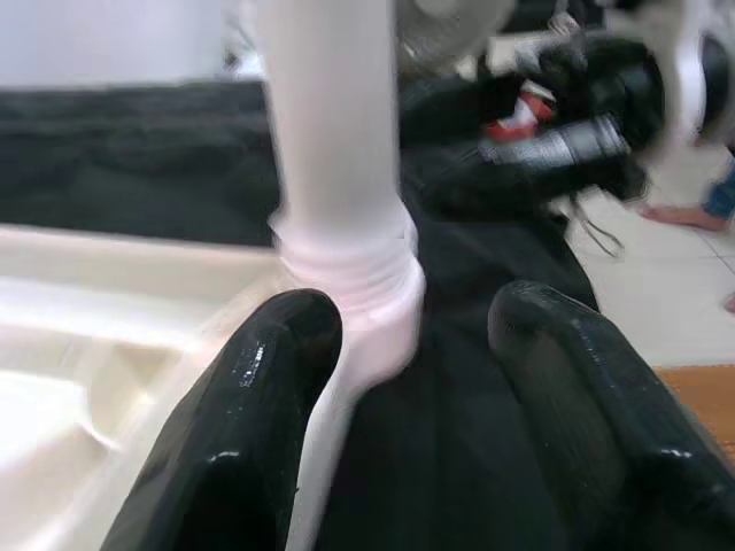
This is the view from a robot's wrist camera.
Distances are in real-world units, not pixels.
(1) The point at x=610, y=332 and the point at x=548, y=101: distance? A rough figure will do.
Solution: approximately 18 cm
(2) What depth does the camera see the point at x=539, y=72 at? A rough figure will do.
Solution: approximately 21 cm
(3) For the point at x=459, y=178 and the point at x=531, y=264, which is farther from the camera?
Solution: the point at x=531, y=264
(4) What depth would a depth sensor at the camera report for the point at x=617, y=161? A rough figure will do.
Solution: approximately 17 cm
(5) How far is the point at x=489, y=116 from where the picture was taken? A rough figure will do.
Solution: approximately 24 cm
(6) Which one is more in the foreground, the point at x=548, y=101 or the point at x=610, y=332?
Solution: the point at x=610, y=332
